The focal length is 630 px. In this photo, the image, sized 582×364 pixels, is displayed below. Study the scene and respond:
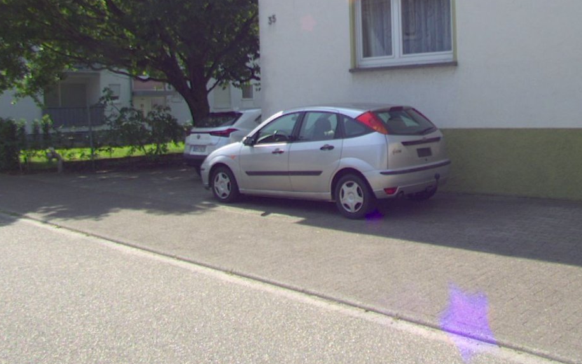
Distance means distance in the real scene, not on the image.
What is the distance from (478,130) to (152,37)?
12.4 metres

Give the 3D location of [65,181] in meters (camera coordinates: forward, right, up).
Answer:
(14.73, -5.03, 0.03)

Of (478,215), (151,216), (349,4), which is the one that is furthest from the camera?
(349,4)

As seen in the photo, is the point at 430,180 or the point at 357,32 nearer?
the point at 430,180

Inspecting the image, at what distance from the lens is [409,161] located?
315 inches

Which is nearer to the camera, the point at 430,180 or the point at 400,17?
the point at 430,180

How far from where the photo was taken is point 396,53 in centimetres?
1010

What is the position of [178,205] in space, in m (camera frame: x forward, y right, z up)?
(10.36, -1.78, -0.34)

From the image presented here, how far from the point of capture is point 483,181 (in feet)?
30.4

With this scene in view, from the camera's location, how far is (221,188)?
996 cm

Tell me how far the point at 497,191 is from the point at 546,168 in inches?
31.2

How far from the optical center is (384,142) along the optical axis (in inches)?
307

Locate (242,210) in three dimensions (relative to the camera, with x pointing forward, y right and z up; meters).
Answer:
(9.55, -0.71, -0.41)

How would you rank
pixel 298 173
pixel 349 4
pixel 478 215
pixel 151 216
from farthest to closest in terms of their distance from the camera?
pixel 349 4
pixel 151 216
pixel 298 173
pixel 478 215

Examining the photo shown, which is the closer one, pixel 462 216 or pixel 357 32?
pixel 462 216

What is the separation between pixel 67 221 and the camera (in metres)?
9.48

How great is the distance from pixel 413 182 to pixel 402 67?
2.59 metres

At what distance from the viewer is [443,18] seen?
32.4 ft

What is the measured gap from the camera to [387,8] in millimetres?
10507

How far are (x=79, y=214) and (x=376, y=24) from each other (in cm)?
566

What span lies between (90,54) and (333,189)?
42.6 feet

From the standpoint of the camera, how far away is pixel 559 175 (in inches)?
335

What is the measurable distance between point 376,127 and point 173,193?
5.11 meters
